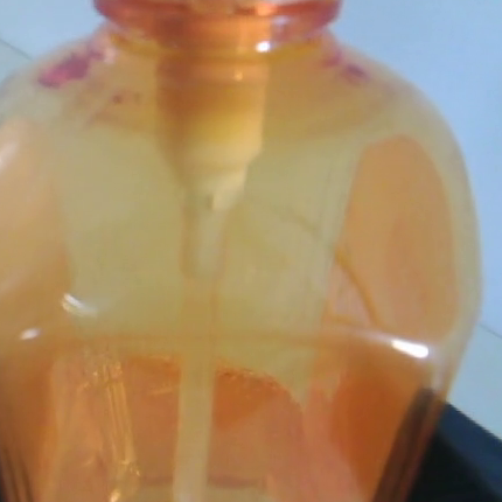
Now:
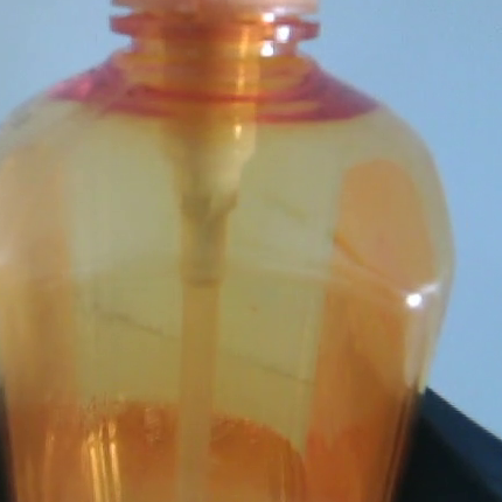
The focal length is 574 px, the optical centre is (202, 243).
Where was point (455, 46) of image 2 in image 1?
out of view
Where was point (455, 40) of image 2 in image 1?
out of view
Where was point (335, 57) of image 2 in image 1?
out of view
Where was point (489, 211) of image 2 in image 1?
out of view
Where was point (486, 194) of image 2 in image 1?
out of view
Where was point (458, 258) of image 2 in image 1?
out of view
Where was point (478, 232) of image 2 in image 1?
out of view
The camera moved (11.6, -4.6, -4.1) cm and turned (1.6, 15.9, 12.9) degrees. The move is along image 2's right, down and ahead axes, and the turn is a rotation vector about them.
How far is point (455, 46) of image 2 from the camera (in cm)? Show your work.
Same point in image 1: out of view, so can't triangulate
Depth by eye ≈ 32.8 cm
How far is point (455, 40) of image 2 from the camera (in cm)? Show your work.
Same point in image 1: out of view, so can't triangulate
Depth by eye ≈ 32.6 cm
